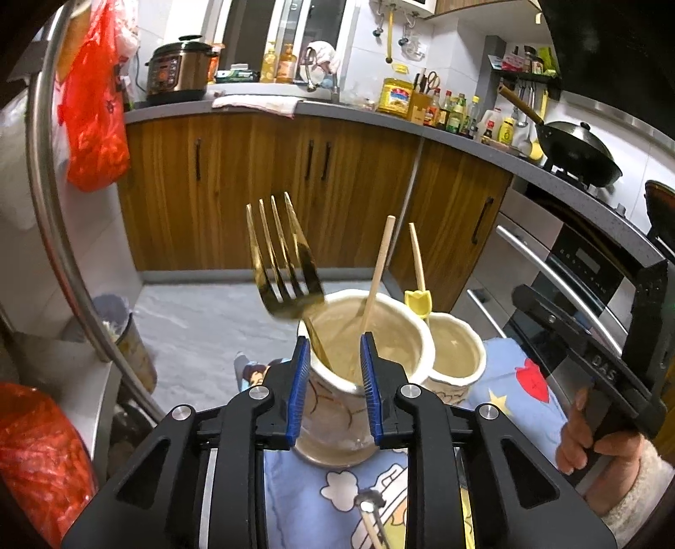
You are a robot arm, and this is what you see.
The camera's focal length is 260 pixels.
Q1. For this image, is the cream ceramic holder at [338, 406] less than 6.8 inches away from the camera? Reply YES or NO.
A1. YES

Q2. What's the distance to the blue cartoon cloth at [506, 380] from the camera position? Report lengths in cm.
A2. Approximately 31.1 centimeters

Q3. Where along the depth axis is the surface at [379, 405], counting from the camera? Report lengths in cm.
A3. Approximately 7.6 centimeters

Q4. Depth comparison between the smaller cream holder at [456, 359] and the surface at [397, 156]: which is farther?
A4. The surface at [397, 156]

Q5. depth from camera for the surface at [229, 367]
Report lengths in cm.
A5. Approximately 80.3 centimeters

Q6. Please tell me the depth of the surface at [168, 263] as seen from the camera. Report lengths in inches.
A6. Approximately 38.1 inches

